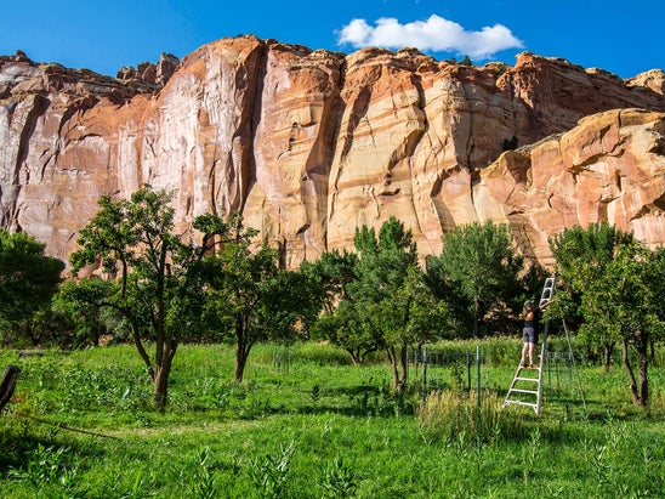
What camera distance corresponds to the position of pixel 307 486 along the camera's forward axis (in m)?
6.53

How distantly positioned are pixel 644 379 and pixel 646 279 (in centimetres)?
230

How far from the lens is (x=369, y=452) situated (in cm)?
819

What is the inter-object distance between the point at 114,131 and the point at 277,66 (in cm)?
2287

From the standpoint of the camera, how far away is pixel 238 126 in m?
59.8

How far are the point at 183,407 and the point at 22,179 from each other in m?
68.9

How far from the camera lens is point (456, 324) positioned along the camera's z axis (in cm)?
3954

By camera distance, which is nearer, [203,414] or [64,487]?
[64,487]

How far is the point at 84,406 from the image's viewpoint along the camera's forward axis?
12.2 m

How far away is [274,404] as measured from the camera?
519 inches

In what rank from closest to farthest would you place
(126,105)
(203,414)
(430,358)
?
(203,414) < (430,358) < (126,105)

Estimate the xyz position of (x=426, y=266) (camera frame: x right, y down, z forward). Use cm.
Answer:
(775, 140, 4642)

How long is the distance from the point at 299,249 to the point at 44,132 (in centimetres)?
3901

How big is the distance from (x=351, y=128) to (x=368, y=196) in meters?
7.98

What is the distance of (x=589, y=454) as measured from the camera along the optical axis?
7595mm

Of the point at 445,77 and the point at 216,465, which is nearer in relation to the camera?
the point at 216,465

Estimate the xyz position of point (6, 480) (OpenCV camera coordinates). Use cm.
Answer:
(-393, 278, 683)

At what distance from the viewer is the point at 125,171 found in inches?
2622

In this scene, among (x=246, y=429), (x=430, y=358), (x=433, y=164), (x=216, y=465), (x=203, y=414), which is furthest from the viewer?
(x=433, y=164)

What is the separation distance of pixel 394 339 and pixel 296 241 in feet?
133

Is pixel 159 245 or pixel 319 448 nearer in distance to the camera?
pixel 319 448

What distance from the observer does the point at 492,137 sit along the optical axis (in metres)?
53.4

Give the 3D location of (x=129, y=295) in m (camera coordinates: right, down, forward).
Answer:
(-4.73, 1.07, 13.16)
